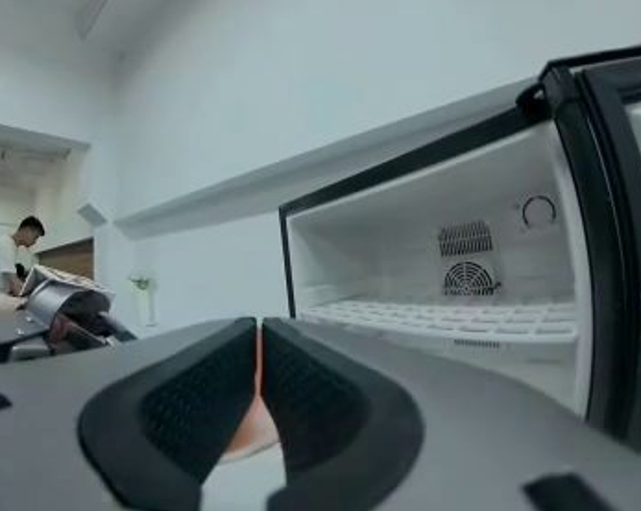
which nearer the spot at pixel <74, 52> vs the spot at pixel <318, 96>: the spot at pixel <318, 96>
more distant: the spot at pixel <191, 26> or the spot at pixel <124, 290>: the spot at pixel <124, 290>
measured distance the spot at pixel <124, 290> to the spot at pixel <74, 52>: 238 cm
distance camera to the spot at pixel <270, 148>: 104 cm
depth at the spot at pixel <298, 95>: 96 cm
